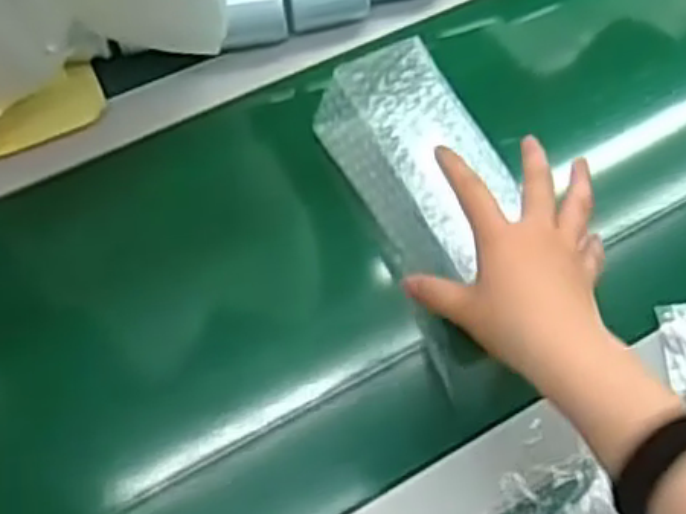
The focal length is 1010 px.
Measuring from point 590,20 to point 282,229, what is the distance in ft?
1.123

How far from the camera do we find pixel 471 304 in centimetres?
50.1

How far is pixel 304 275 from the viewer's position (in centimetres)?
94.9

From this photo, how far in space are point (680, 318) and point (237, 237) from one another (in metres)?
0.426

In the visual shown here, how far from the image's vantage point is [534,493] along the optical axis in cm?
56.9

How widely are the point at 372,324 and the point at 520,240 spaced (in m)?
0.525

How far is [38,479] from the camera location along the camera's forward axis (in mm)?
976

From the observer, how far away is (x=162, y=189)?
2.774 ft

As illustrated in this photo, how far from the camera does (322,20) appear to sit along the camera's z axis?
73.9 centimetres

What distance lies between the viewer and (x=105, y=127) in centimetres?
71.2

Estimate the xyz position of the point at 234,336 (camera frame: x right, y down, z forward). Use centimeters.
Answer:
(-10.2, 7.3, 98.9)

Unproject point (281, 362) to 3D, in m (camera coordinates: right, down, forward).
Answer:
(-0.058, 0.101, 1.016)

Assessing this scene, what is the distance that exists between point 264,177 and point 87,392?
0.856ft

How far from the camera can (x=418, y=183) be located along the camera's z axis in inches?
23.62

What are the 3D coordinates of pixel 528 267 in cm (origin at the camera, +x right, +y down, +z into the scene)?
(9.2, 0.5, 49.2)

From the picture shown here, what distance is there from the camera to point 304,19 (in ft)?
2.406

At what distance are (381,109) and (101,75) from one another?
226 mm
